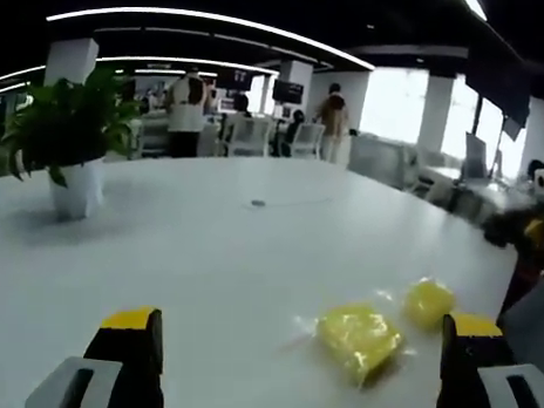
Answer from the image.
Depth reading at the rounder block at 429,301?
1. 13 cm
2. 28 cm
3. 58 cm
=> 2
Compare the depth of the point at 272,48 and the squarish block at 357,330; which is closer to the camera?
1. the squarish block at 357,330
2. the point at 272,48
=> 1
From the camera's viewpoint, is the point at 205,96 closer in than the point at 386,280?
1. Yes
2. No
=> 2
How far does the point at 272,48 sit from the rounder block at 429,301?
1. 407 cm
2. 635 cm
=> 2
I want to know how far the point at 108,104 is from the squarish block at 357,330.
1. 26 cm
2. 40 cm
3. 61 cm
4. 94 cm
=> 3
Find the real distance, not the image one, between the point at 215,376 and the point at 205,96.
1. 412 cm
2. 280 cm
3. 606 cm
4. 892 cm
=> 2
